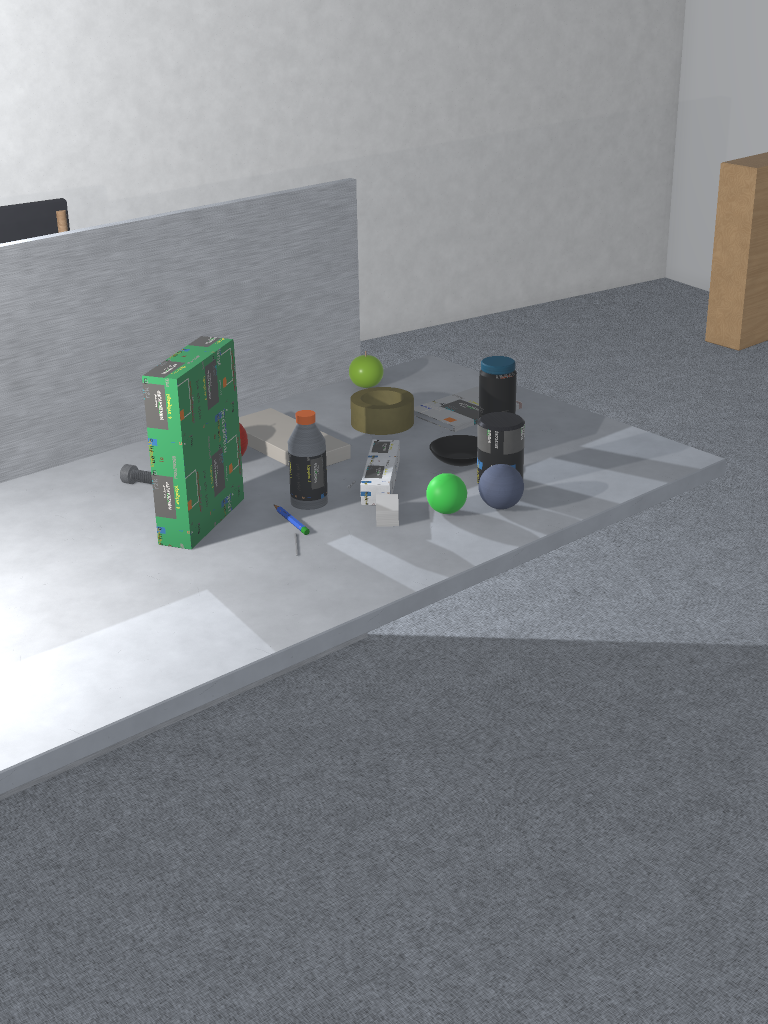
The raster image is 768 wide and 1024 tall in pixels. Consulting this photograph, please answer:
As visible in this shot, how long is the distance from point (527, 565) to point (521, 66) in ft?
8.185

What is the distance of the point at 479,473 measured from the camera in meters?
2.158

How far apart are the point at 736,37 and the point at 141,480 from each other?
407.9cm

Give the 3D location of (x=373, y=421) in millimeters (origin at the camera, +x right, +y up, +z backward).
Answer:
(-18, 157, -2367)

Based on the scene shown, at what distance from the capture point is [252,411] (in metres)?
2.489

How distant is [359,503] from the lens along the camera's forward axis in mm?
2121

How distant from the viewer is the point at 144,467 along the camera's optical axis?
226.3cm

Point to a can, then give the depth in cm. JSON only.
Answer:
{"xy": [500, 441], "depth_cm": 211.0}

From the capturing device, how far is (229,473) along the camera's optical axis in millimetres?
2077

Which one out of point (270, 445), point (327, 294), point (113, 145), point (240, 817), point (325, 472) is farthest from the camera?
point (113, 145)

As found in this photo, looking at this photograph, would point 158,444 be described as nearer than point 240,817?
Yes

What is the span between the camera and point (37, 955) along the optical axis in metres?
2.322

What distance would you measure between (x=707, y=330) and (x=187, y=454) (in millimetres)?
3656

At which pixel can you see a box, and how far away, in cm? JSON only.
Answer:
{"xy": [194, 440], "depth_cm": 194.9}

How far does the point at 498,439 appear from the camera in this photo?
210.9cm

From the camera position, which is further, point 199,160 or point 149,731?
point 199,160

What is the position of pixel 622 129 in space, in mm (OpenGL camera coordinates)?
(984, 1579, -5617)

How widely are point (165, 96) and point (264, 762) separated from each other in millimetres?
2612

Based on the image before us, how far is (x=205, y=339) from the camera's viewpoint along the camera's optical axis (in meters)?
2.030
